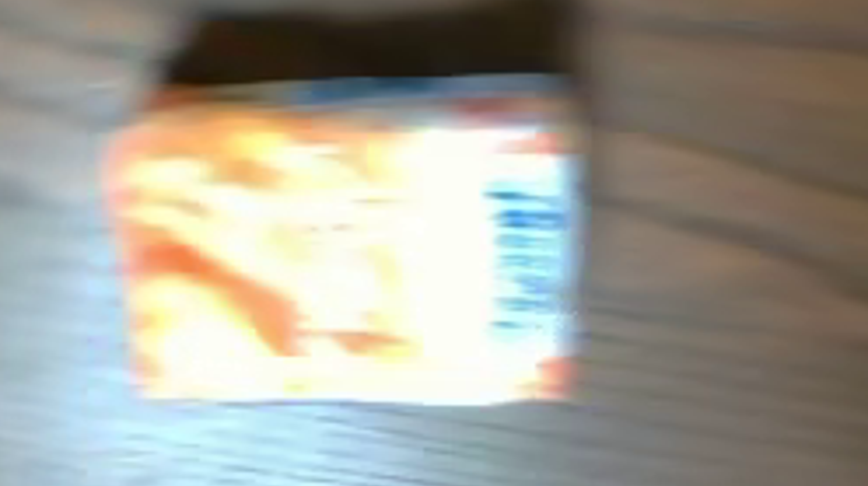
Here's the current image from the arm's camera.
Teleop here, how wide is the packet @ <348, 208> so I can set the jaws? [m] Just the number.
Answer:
0.054
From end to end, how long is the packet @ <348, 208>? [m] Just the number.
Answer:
0.076
